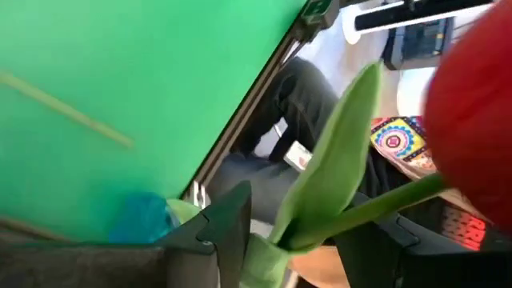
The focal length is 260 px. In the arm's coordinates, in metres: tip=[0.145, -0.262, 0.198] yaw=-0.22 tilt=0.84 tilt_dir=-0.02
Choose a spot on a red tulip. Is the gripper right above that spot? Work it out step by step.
Red tulip: pixel (468, 107)
Where the gripper would land: (109, 137)
Error right in the image ~ -0.028 m, ignoring height (the point only appears right of the landing spot because of the viewpoint)
Error up in the image ~ 0.038 m
Image right, in the arm's axes = (cos(yaw), sin(yaw)) = (cos(-0.22), sin(-0.22)) = (0.976, -0.218)
Image up, in the arm's axes = (-sin(yaw), cos(yaw)) = (0.218, 0.976)
Move = error right * image right + error up * image up = -0.028 * (0.976, -0.218) + 0.038 * (0.218, 0.976) = (-0.019, 0.043) m
Target = tip + move = (0.145, -0.262) + (-0.019, 0.043) = (0.126, -0.219) m
Distance to move = sqrt((-0.019)**2 + 0.043**2) = 0.047 m
Lined up (within 0.02 m)? 0.047 >= 0.02, so no
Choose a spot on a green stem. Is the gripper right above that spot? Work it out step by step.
Green stem: pixel (422, 189)
Where the gripper would land: (109, 137)
Error right in the image ~ -0.018 m, ignoring height (the point only appears right of the landing spot because of the viewpoint)
Error up in the image ~ 0.020 m, ignoring height (the point only appears below the landing spot because of the viewpoint)
Image right, in the arm's axes = (cos(yaw), sin(yaw)) = (cos(-0.22), sin(-0.22)) = (0.976, -0.218)
Image up, in the arm's axes = (-sin(yaw), cos(yaw)) = (0.218, 0.976)
Move = error right * image right + error up * image up = -0.018 * (0.976, -0.218) + 0.020 * (0.218, 0.976) = (-0.013, 0.023) m
Target = tip + move = (0.145, -0.262) + (-0.013, 0.023) = (0.132, -0.239) m
Distance to move = sqrt((-0.013)**2 + 0.023**2) = 0.026 m
Lined up (within 0.02 m)? 0.026 >= 0.02, so no
